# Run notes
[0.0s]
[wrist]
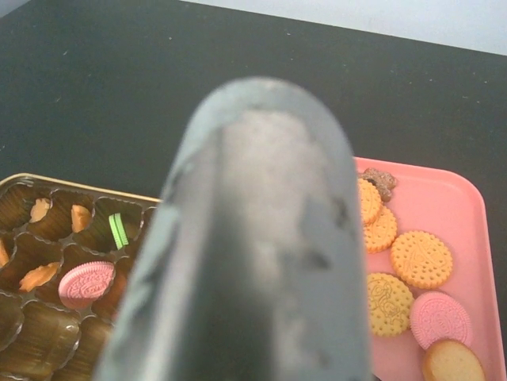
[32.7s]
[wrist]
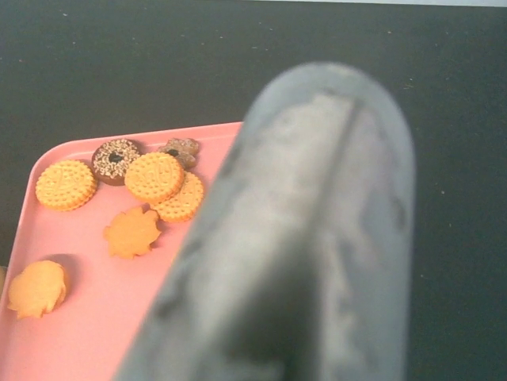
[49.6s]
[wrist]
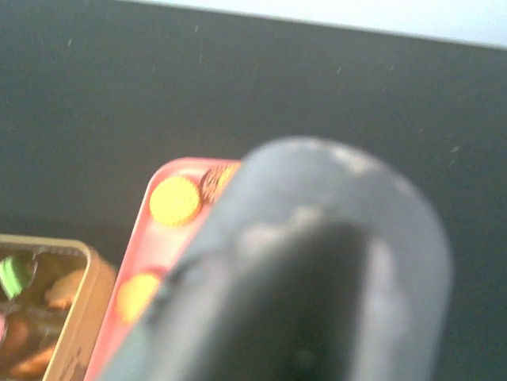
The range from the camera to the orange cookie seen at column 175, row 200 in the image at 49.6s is 31.4 centimeters.
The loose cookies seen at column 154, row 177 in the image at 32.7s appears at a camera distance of 28.2 centimeters.
